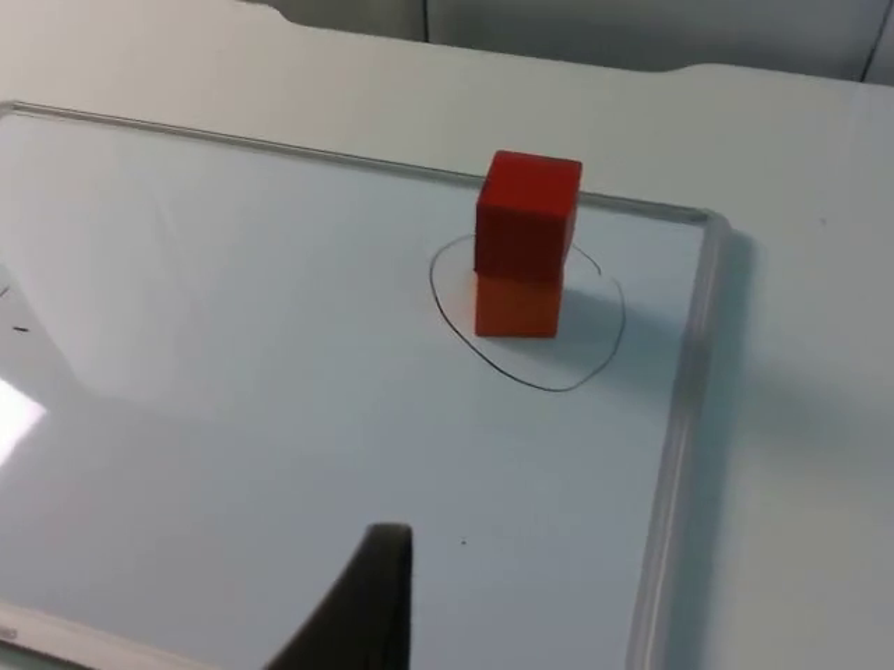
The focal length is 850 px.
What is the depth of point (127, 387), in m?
0.496
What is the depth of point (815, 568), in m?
0.412
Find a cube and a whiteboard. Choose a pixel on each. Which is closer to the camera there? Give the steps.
Cube: pixel (525, 210), depth ≈ 43.6 cm
Whiteboard: pixel (240, 383), depth ≈ 49.6 cm
Compare the depths: 43.6 < 49.6
Closer: cube
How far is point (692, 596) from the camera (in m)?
0.404
